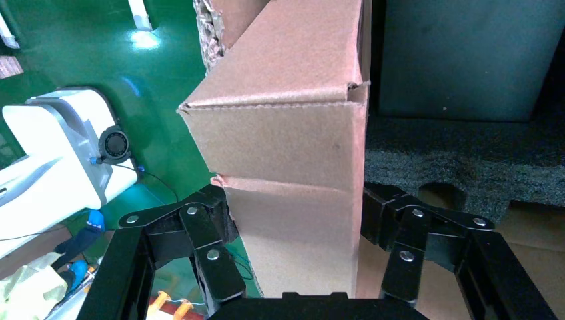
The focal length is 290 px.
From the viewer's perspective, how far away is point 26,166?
4.123ft

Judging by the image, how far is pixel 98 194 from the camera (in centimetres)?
136.4

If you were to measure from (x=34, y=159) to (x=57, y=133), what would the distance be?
0.664 feet

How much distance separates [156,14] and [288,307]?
1.08 meters

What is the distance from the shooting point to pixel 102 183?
1377 millimetres

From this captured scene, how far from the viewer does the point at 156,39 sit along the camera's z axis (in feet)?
3.21

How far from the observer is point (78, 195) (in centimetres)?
137.2

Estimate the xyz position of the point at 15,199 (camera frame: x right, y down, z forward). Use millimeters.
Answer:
(-1080, 144, 1160)

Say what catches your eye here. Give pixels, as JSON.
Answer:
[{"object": "small box", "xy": [293, 193]}]

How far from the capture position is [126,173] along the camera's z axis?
57.20 inches

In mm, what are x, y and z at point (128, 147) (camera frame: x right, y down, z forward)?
(-752, -77, 1400)

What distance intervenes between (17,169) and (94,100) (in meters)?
0.43

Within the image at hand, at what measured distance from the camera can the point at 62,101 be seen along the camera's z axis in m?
1.21

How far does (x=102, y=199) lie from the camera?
138.5 centimetres

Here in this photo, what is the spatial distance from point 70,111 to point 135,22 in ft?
1.84
